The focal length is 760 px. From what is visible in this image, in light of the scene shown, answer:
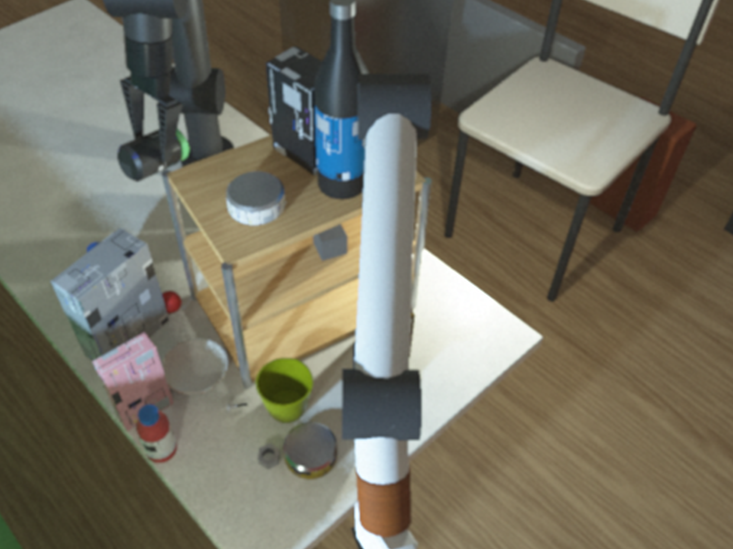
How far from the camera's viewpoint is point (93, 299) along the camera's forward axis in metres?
1.159

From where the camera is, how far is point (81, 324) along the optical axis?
119.7 centimetres

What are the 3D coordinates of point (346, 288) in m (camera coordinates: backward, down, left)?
(-1.407, 0.025, 0.039)

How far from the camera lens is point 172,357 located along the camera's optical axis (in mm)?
1287

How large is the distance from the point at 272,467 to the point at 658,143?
1590 mm

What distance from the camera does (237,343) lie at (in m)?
1.175

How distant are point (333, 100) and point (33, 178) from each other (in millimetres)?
900

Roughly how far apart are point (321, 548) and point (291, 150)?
1.031m

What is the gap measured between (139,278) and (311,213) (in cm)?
32.8

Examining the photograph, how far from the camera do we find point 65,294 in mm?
1146

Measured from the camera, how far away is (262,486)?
116.3 cm

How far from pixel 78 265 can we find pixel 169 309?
8.47 inches

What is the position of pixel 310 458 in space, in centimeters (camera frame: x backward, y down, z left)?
(-115.8, 28.1, 8.7)

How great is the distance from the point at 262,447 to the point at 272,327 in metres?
0.237

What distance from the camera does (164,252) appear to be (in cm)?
147.1

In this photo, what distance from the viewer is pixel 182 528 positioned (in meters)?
1.799

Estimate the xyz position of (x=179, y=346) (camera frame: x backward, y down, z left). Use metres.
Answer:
(-1.293, 0.123, 0.322)

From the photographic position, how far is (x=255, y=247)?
3.510 feet
